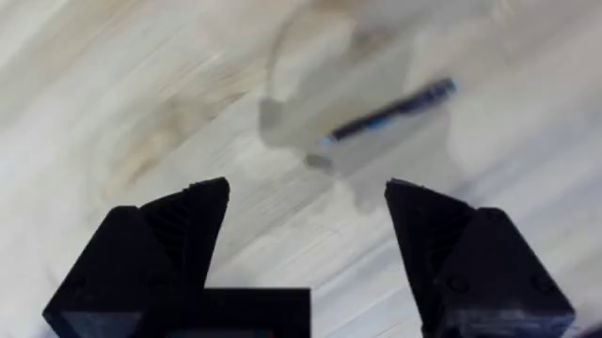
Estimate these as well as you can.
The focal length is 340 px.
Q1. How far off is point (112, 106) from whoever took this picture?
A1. Its depth is about 0.37 meters.

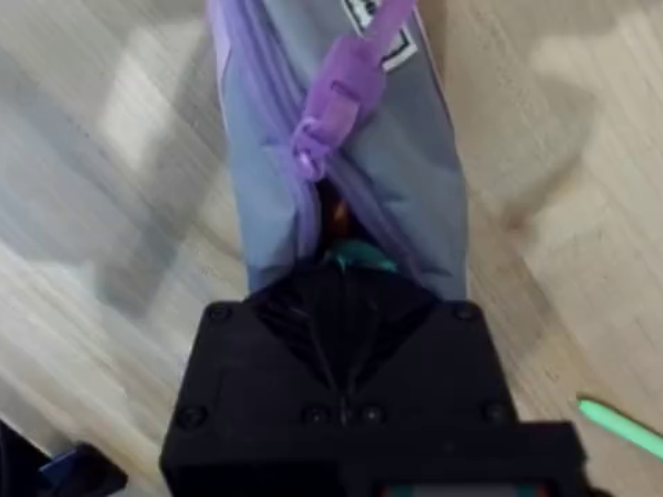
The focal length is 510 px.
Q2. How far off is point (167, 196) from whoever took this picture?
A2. Its depth is about 0.26 meters.

